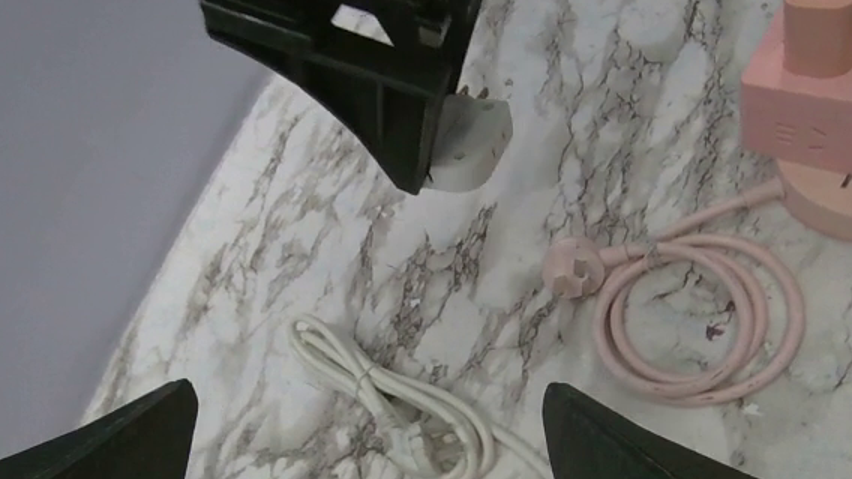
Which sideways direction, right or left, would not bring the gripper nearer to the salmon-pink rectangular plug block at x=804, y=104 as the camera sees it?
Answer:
left
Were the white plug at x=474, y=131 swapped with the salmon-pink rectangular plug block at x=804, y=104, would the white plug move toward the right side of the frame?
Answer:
yes
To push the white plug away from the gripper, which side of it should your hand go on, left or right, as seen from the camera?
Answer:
left
